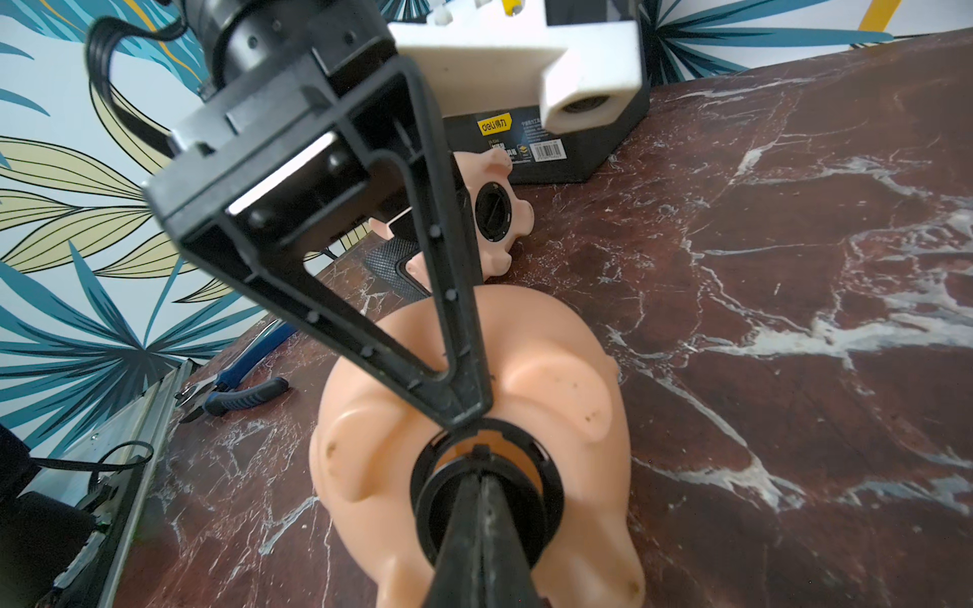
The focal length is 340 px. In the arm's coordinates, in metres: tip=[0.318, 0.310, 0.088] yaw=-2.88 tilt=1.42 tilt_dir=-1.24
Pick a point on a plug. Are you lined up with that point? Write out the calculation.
Plug: pixel (438, 507)
Spot straight below the gripper: (480, 494)
Gap right in the image ≈ -0.005 m
Gap up in the image ≈ -0.008 m
Image right, in the arm's axes = (cos(yaw), sin(yaw)) = (cos(-2.88), sin(-2.88)) = (-0.966, -0.259)
Image up, in the arm's axes = (-sin(yaw), cos(yaw)) = (0.259, -0.966)
Move = gap right * image right + gap up * image up = -0.005 * (-0.966, -0.259) + (-0.008) * (0.259, -0.966) = (0.003, 0.009) m
Goal = tip + move = (0.318, 0.310) + (0.003, 0.009) = (0.321, 0.319) m
Length of the move = sqrt(0.003^2 + 0.009^2) = 0.009 m
Lined up (within 0.02 m)? 0.009 < 0.02, so yes
